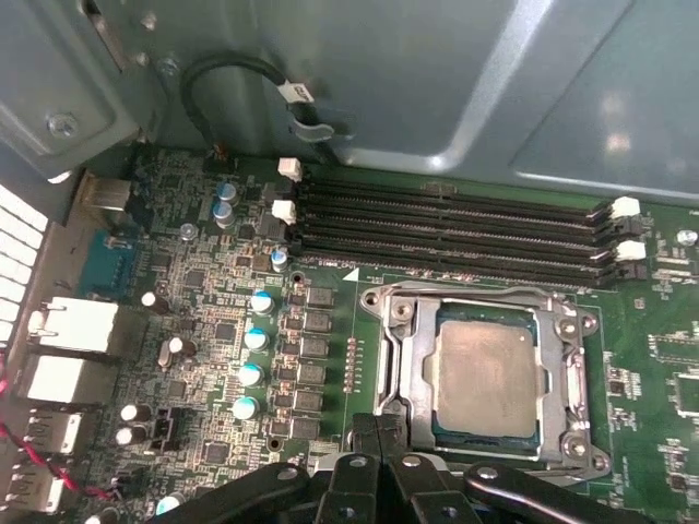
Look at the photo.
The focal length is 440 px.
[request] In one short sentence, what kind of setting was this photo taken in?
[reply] It is the inside of an open metal computer case with a green circuit board.
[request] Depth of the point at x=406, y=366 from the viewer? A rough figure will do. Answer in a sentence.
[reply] Seen from the camera, the point at x=406, y=366 lies at a depth of 0.17 m.
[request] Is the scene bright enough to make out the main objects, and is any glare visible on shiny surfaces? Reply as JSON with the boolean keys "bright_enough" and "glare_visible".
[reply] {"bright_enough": true, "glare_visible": true}
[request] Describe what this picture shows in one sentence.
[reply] A black gripper reaches in from the bottom edge over a green computer motherboard with a processor in a metal socket frame, black memory slots and many small components.
